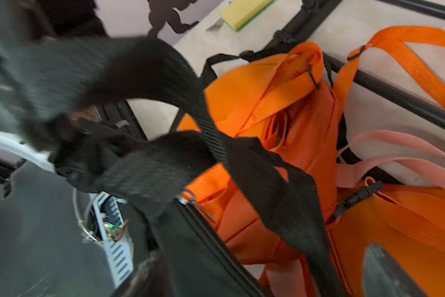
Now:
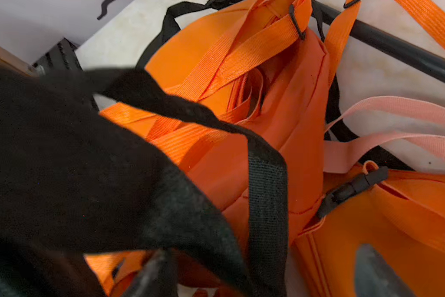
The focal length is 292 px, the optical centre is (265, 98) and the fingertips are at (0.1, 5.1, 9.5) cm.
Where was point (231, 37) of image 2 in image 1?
[263, 86]
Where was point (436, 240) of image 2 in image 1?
[417, 232]
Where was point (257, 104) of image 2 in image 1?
[283, 136]
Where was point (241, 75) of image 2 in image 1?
[271, 114]
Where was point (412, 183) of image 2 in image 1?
[401, 193]
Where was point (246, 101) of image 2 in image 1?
[275, 133]
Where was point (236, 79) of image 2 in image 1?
[268, 118]
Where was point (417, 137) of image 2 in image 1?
[403, 160]
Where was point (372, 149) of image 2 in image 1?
[371, 169]
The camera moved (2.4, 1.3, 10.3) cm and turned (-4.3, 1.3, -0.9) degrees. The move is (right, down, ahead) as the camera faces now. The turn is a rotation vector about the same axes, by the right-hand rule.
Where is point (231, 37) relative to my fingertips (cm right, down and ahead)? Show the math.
In image 1: (263, 86)
Lens distortion: small, but non-square pixels can throw off triangulation
Estimated depth ≈ 30.8 cm
Right of the camera ≈ -3.6 cm
Down from the camera ≈ -5.9 cm
From the fingertips = (right, down, depth) − fingertips = (-3.6, -5.9, 30.8) − (0.1, 5.1, 9.5) = (-3.7, -11.0, 21.3) cm
Between the fingers? no
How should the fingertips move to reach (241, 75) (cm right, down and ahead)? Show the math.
In image 1: (271, 114)
Lens distortion: small
With the camera's turn undone = (271, 114) rotated by (4.3, -1.3, 0.9) degrees = (264, 92)
Disparity in x = 264 − 241 = 23 px
Pixels from centre = 264 − 265 = -1 px
Depth = (focal length × move right − pixels from centre × move ahead) ÷ disparity = (292 × 2.4 − (-1) × 10.3) ÷ 23 = (700.8 − (-10.3)) ÷ 23 = 711.1 ÷ 23 = 30.9 cm
Right of the camera = (x − centre x) × depth ÷ focal length = (241 − 265) × 30.9 ÷ 292 = -2.5 cm
Down from the camera = (y − centre y) × depth ÷ focal length = (75 − 98) × 30.9 ÷ 292 = -2.4 cm
From the fingertips = (right, down, depth) − fingertips = (-2.5, -2.4, 30.9) − (0.1, 5.1, 9.5) = (-2.6, -7.5, 21.4) cm
Between the fingers? no
